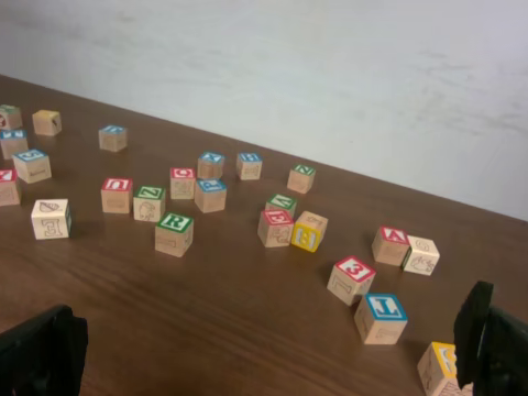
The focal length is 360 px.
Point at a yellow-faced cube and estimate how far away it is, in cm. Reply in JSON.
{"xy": [311, 224], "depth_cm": 40.1}
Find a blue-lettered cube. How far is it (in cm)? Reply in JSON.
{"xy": [210, 188], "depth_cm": 43.8}
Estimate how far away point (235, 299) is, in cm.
32.9
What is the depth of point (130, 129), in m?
0.64
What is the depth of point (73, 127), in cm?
61.6
